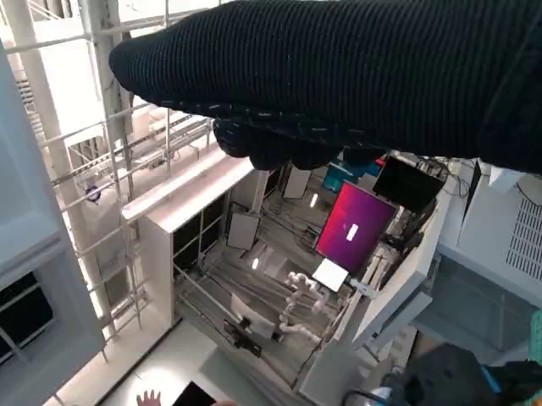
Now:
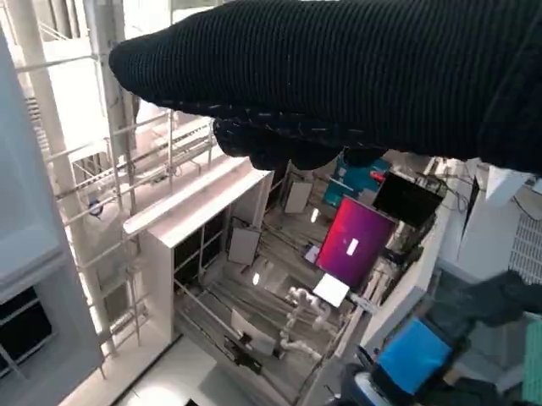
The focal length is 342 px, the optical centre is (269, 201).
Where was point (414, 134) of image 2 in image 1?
on the gripper
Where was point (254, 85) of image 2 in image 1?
on the gripper
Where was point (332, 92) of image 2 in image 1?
on the gripper
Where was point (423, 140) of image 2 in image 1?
on the gripper
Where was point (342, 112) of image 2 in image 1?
on the gripper
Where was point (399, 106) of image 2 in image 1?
on the gripper
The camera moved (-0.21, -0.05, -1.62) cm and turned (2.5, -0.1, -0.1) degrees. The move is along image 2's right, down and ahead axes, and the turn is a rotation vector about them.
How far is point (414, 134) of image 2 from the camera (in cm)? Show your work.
Match in image 1: it moves with the camera, so can't triangulate
Depth ≈ 6.0 cm
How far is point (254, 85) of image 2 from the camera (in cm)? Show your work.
Match in image 1: it moves with the camera, so can't triangulate
Depth ≈ 6.8 cm
